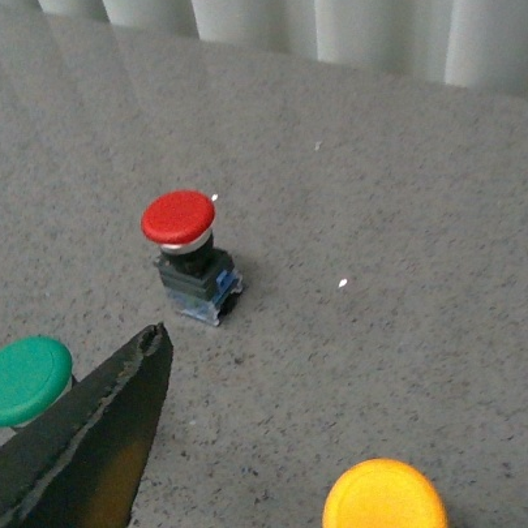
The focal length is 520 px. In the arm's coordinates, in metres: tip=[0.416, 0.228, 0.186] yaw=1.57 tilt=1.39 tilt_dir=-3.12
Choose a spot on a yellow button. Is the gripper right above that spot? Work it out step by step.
Yellow button: at (380, 494)
Spot straight below the gripper: (368, 514)
Error right in the picture ≈ 0.004 m
Error up in the picture ≈ 0.005 m
Picture right, in the arm's axes = (cos(yaw), sin(yaw)) = (cos(1.57), sin(1.57)) = (0.001, 1.000)
Picture up, in the arm's axes = (-sin(yaw), cos(yaw)) = (-1.000, 0.001)
Move = error right × picture right + error up × picture up = 0.004 × (0.001, 1.000) + 0.005 × (-1.000, 0.001) = (-0.005, 0.004) m
New position = tip + move = (0.416, 0.228) + (-0.005, 0.004) = (0.411, 0.232) m
Distance to move = √((-0.005)² + 0.004²) = 0.006 m
Lined up (within 0.02 m)? 0.006 < 0.02, so yes
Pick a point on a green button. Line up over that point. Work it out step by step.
Green button: at (21, 381)
Spot straight below the gripper: (368, 514)
Error right in the picture ≈ -0.129 m
Error up in the picture ≈ 0.046 m
Picture right, in the arm's axes = (cos(yaw), sin(yaw)) = (cos(1.57), sin(1.57)) = (0.001, 1.000)
Picture up, in the arm's axes = (-sin(yaw), cos(yaw)) = (-1.000, 0.001)
Move = error right × picture right + error up × picture up = -0.129 × (0.001, 1.000) + 0.046 × (-1.000, 0.001) = (-0.046, -0.129) m
New position = tip + move = (0.416, 0.228) + (-0.046, -0.129) = (0.370, 0.099) m
Distance to move = √((-0.046)² + (-0.129)²) = 0.137 m
Lined up before the move (within 0.02 m)? 0.137 ≥ 0.02, so no
